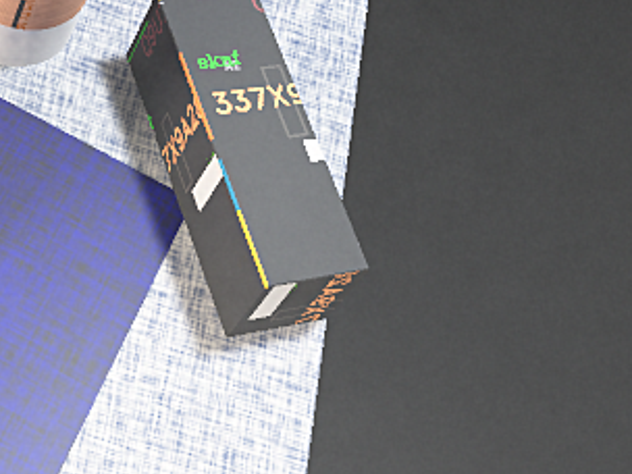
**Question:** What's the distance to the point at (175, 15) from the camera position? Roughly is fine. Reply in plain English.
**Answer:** The distance from the camera to the point at (175, 15) comes out to 94cm.

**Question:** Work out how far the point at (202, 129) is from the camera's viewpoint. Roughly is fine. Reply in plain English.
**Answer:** The image puts the point at (202, 129) at a depth of 91cm.

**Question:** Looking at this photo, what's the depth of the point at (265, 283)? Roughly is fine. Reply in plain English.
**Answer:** The camera sees the point at (265, 283) at a depth of 87cm.

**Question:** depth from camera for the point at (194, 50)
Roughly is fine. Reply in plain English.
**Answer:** The camera is separated from the point at (194, 50) by 93cm.

